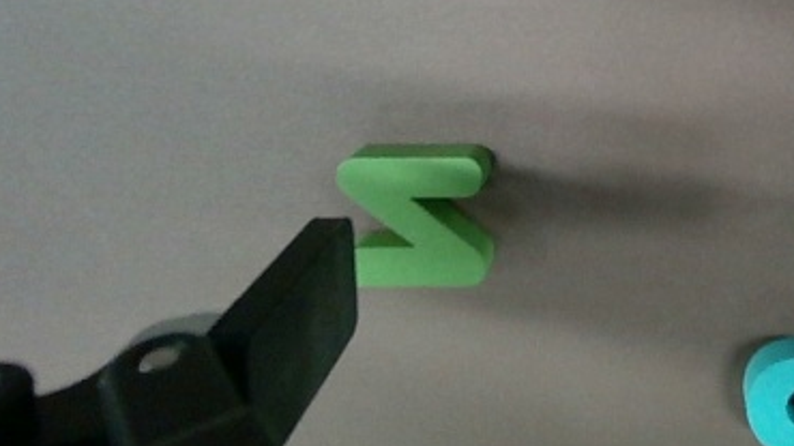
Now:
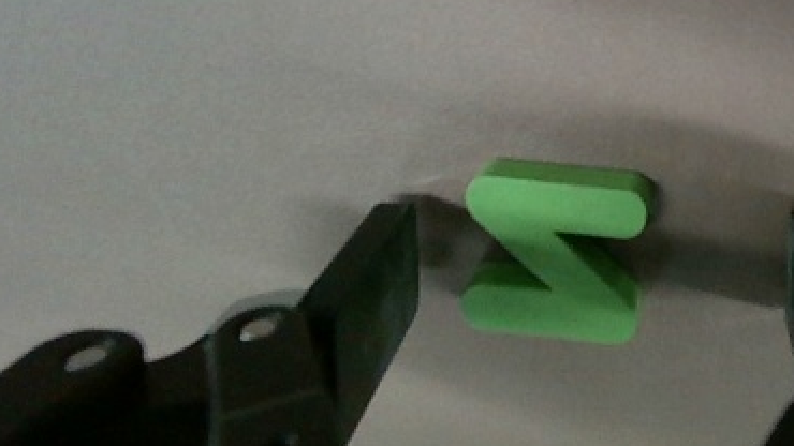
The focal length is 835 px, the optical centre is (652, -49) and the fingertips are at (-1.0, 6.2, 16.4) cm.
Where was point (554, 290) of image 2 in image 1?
[417, 247]
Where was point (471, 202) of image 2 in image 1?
[340, 179]
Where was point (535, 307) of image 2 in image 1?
[402, 263]
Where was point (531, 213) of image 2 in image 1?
[391, 184]
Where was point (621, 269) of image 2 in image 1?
[472, 222]
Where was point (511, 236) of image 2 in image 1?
[377, 206]
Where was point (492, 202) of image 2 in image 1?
[357, 179]
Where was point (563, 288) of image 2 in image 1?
[424, 244]
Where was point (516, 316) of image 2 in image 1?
[388, 271]
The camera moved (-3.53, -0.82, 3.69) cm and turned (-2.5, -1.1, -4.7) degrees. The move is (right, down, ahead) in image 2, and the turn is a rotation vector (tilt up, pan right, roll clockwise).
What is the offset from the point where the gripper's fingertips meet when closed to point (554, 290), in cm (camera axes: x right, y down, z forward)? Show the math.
Match in image 1: (417, 247)
Lens distortion: small
Without the rotation = (417, 247) rotated by (2.5, 1.1, 4.7) degrees = (416, 186)
Parallax in x = 416 - 554 = -138 px
Pixels from centre = 416 - 652 = -236 px
Depth = (focal length * move right - pixels from centre * move ahead) / parallax = (835 * (-3.53) - (-236) * 3.69) / (-138) = (-2947.55 - (-870.84)) / (-138) = -2076.71 / (-138) = 15.0 cm
Right of the camera = (x - centre x) * depth / focal length = (554 - 652) * 15.0 / 835 = -1.8 cm
Down from the camera = (y - centre y) * depth / focal length = (290 - (-49)) * 15.0 / 835 = 6.1 cm
From the fingertips = (right, down, depth) - fingertips = (-1.8, 6.1, 15.0) - (-1.0, 6.2, 16.4) = (-0.8, -0.1, -1.4) cm
If I closed now, would that point be between the fingertips? yes
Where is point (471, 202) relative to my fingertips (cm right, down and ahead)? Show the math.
Match in image 1: (340, 179)
Lens distortion: small
Without the rotation = (340, 179) rotated by (2.5, 1.1, 4.7) degrees = (345, 114)
Parallax in x = 345 - 471 = -126 px
Pixels from centre = 345 - 652 = -307 px
Depth = (focal length * move right - pixels from centre * move ahead) / parallax = (835 * (-3.53) - (-307) * 3.69) / (-126) = (-2947.55 - (-1132.83)) / (-126) = -1814.72 / (-126) = 14.4 cm
Right of the camera = (x - centre x) * depth / focal length = (471 - 652) * 14.4 / 835 = -3.1 cm
Down from the camera = (y - centre y) * depth / focal length = (202 - (-49)) * 14.4 / 835 = 4.3 cm
From the fingertips = (right, down, depth) - fingertips = (-3.1, 4.3, 14.4) - (-1.0, 6.2, 16.4) = (-2.1, -1.9, -2.0) cm
If I closed now, would that point be between the fingertips? no
